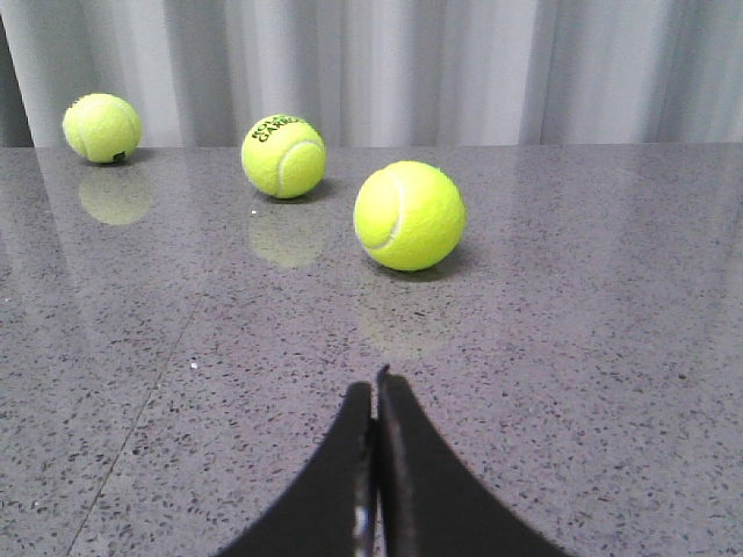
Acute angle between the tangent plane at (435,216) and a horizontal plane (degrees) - 66 degrees
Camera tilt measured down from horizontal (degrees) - 27 degrees
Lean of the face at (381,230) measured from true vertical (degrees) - 12 degrees
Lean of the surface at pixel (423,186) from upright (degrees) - 57 degrees
